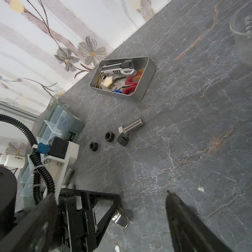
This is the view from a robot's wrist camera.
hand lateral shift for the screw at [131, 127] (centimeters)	4.5 right
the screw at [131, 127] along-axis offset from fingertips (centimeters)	18.3
